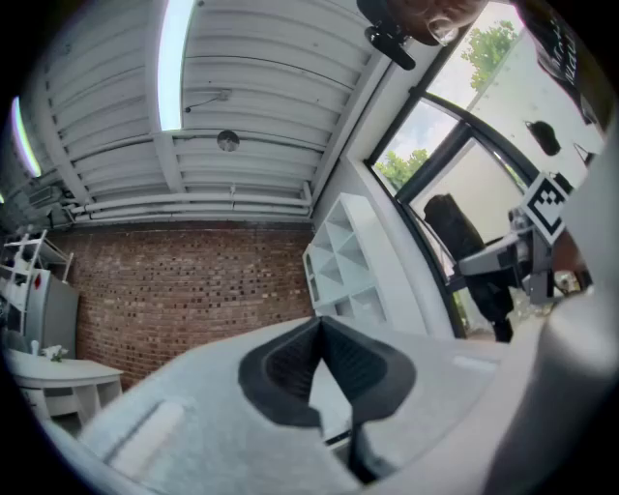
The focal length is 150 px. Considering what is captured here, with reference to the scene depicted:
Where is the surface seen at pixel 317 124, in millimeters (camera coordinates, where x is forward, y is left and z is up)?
(1269, -15, 1271)

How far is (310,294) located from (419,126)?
1.925 m

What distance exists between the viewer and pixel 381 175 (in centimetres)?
133.2

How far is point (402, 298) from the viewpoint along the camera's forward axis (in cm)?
67.4

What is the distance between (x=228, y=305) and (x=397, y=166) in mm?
2117

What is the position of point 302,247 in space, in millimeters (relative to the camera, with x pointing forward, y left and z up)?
(1924, 186, -27)

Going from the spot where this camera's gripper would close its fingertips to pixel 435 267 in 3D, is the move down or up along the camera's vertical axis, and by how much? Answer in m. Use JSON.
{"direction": "down", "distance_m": 0.106}

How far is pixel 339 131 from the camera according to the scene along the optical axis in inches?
48.48

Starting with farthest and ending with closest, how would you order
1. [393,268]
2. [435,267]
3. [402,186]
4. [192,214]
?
[192,214], [402,186], [435,267], [393,268]

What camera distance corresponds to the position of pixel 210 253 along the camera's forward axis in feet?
4.660

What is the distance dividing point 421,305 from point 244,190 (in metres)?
2.200

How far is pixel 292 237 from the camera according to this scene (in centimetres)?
194.6

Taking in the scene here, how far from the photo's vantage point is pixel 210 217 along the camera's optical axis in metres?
1.586

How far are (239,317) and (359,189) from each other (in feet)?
5.477

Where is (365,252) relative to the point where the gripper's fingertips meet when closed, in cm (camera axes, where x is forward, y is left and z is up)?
(65.4, -25.6, 1.1)

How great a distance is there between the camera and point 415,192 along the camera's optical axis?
3.337 ft

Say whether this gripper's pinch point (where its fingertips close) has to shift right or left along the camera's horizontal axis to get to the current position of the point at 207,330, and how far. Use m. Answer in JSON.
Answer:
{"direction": "left", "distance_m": 1.024}

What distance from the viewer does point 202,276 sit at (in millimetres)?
1273

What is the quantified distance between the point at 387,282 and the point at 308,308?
1.091 meters

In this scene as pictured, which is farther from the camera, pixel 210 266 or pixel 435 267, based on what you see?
pixel 210 266

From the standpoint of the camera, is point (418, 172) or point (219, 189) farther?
point (219, 189)

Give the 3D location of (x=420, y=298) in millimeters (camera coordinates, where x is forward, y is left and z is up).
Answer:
(733, -620, -319)

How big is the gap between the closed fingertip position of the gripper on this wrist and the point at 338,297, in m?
1.007

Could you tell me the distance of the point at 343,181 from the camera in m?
1.463

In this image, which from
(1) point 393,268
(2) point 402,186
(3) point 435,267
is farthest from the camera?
(2) point 402,186

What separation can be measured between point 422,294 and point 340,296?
543 mm
